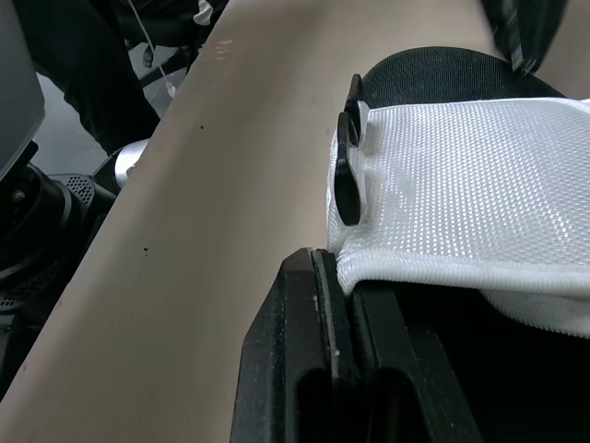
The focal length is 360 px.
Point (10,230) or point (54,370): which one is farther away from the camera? In terms of distance to the camera, between point (10,230) and point (54,370) the larger belongs to point (10,230).
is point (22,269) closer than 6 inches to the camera no
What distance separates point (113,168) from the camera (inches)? From where the picture was taken, point (113,168) is about 13.4 inches away.
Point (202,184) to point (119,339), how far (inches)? From point (202,184) to point (119,339) it is 3.2 inches.
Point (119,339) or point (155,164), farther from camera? Between point (119,339) and point (155,164), the one lying at greater depth is point (155,164).
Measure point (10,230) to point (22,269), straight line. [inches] A string stretched from point (10,230) to point (22,269) would measure 1.3 inches.
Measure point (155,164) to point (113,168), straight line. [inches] Straight-line distance, point (155,164) to point (113,168): 6.9 inches.
